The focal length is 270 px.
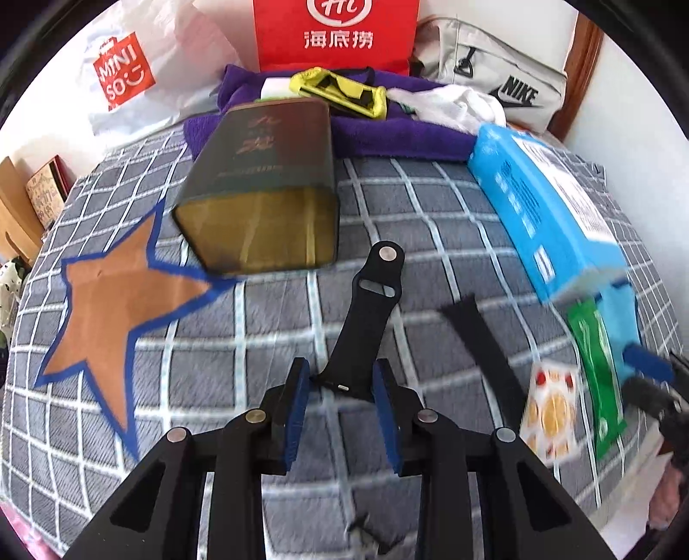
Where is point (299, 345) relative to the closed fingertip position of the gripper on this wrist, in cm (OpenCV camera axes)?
(-2.0, -1.1, 0.1)

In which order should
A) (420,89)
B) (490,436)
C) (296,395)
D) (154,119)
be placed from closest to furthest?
(490,436), (296,395), (154,119), (420,89)

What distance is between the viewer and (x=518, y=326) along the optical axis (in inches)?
5.58

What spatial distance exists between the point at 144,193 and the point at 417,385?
0.915 feet

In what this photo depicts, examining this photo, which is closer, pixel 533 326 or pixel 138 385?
pixel 138 385

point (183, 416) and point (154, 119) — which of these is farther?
point (154, 119)

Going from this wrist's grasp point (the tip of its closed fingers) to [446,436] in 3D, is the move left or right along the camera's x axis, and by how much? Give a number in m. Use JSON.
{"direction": "right", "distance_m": 0.031}

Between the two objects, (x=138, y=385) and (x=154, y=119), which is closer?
(x=138, y=385)

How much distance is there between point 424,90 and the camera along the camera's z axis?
29.2 centimetres

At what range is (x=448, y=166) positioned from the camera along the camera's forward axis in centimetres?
21.8

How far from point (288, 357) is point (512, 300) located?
0.146m

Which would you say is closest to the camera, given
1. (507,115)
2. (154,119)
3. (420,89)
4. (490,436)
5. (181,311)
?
(490,436)

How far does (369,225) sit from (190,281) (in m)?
0.122

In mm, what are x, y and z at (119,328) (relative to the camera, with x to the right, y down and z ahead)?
(-142, 19, 126)

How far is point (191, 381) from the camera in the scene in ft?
0.380

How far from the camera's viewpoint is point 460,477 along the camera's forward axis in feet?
0.161

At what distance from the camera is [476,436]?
0.068 meters

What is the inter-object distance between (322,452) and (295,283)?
3.58 inches

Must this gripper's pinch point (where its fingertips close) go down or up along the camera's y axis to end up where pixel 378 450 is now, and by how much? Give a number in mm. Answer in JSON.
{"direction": "down", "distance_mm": 35}

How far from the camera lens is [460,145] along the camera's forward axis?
0.647 feet

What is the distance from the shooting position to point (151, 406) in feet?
0.350

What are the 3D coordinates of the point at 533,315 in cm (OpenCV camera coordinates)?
(13.3, 1.1, 14.6)

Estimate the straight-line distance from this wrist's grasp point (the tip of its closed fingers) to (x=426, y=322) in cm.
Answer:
5.4

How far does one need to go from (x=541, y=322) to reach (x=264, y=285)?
184 millimetres

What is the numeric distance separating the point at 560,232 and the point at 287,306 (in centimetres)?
17.6

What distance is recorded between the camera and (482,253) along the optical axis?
6.62 inches

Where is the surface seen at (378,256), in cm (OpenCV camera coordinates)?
(2.3, -2.5, 15.4)
